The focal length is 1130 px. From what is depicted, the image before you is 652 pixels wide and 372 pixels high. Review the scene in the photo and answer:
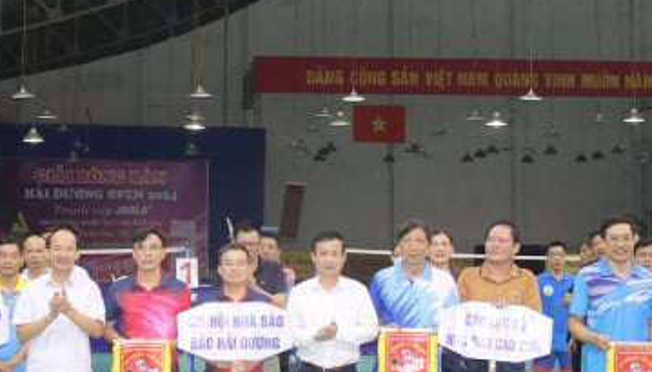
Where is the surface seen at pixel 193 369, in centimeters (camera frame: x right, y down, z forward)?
(-170, 236, 1437)

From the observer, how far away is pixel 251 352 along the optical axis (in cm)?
688

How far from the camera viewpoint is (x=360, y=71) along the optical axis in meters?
26.2

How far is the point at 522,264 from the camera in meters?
29.6

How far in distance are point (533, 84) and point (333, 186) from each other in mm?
8256

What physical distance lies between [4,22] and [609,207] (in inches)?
715

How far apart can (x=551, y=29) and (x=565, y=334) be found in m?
23.2

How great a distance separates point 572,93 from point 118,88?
13.1 metres

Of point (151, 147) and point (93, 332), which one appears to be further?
point (151, 147)

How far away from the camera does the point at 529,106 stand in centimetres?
3392

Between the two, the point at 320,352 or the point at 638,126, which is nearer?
the point at 320,352

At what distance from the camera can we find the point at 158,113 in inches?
1283

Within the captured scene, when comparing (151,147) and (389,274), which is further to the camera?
(151,147)

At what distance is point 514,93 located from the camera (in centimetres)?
2659

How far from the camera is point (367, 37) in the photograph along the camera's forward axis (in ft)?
108

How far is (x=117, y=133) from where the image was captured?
29.8 m

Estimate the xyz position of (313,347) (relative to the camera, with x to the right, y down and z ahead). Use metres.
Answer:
(-0.08, 1.01, 7.03)

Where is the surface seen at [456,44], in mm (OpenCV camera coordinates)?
(3830, -4148, 33240)

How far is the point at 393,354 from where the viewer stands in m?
7.05

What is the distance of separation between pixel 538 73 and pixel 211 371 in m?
20.9

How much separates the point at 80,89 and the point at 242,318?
26373 millimetres
